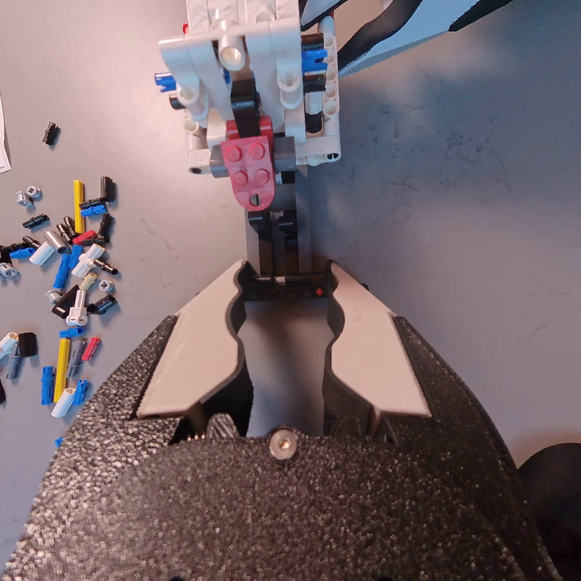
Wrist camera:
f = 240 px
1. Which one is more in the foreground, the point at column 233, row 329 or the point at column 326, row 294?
point at column 233, row 329
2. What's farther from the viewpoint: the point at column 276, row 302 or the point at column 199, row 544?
point at column 276, row 302
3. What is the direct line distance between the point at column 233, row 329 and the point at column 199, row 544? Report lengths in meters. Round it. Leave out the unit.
0.06
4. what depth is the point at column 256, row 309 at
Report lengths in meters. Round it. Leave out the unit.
0.16
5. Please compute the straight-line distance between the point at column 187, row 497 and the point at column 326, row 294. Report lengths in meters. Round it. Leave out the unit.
0.11
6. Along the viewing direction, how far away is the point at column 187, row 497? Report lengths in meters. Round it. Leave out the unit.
0.04
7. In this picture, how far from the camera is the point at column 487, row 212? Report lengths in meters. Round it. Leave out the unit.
0.15
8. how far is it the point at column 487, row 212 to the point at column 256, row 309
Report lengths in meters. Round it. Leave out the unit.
0.16
